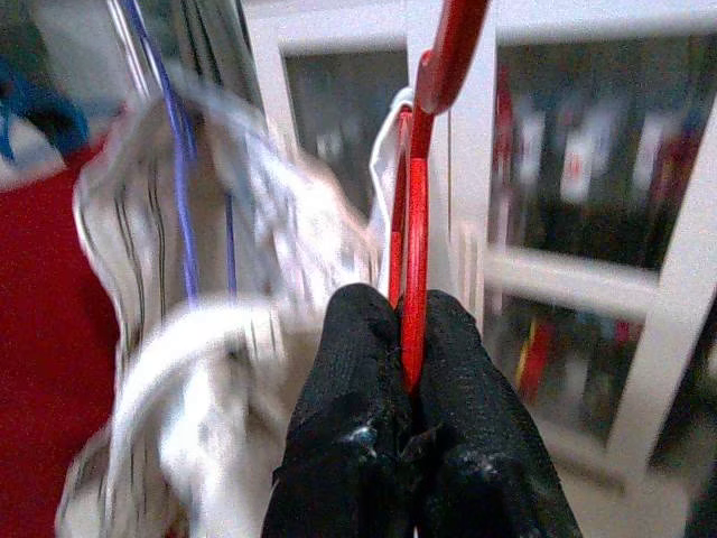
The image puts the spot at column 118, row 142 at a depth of 25.8 cm.
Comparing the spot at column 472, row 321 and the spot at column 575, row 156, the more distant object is the spot at column 575, row 156.
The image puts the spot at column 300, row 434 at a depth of 6.2 cm.
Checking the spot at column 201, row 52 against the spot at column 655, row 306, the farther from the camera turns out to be the spot at column 201, row 52.
